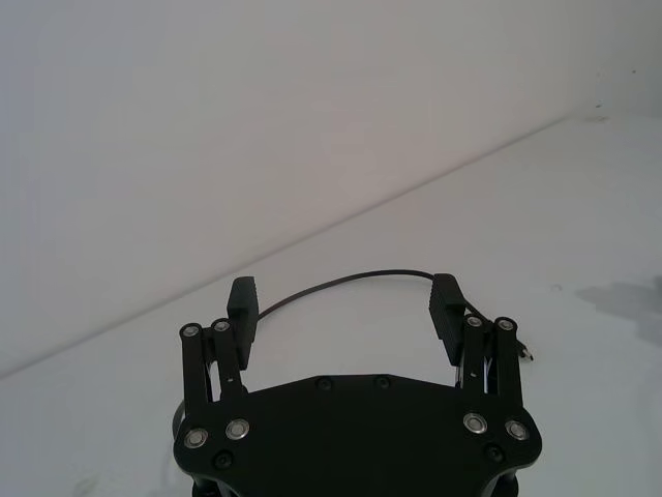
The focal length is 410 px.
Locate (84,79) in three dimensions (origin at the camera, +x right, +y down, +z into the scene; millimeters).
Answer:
(-205, -143, 336)

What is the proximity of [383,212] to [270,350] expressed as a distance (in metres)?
0.248

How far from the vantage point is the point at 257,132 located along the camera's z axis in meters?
0.431

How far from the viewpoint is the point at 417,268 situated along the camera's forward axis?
1.326 ft

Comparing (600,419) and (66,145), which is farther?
(66,145)

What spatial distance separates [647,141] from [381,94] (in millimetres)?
420

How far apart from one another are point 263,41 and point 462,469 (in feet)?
1.363

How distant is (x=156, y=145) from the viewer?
0.384 m

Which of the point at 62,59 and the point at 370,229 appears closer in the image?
the point at 62,59

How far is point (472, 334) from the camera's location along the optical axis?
139 mm

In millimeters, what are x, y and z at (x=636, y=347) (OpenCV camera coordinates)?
(214, 68, 281)

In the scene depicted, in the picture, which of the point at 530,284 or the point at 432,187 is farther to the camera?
the point at 432,187

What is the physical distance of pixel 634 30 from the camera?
0.725m

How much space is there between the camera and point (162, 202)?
40.5 centimetres

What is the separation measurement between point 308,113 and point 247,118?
7.3 centimetres

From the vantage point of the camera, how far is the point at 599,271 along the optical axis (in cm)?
35.4

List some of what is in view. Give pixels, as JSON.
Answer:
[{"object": "cable", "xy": [352, 275]}]

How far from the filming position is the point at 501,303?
33.5 centimetres
